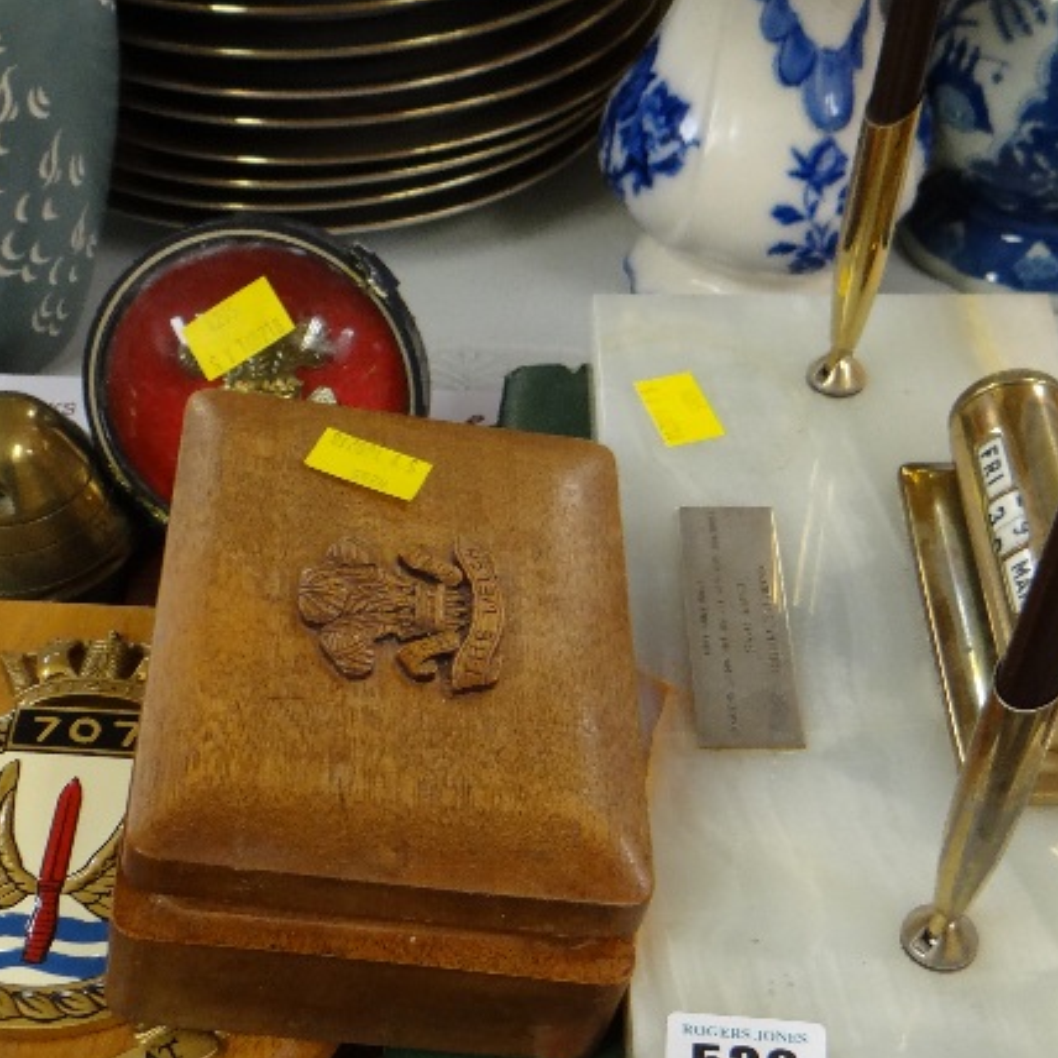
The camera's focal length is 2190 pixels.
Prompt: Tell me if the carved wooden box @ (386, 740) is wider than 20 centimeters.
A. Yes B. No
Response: B

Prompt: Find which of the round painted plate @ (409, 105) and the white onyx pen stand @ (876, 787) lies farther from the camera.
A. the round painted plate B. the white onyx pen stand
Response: A

